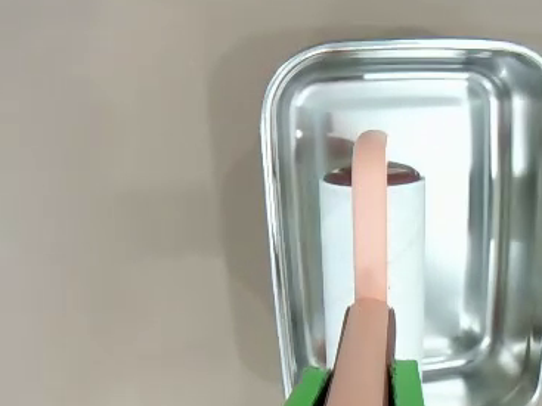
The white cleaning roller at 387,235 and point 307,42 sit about 11 centimeters from each other.
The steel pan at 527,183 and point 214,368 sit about 19 centimeters from each other.
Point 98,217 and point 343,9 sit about 16 centimeters from each other.
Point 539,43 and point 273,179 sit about 16 centimeters from each other.
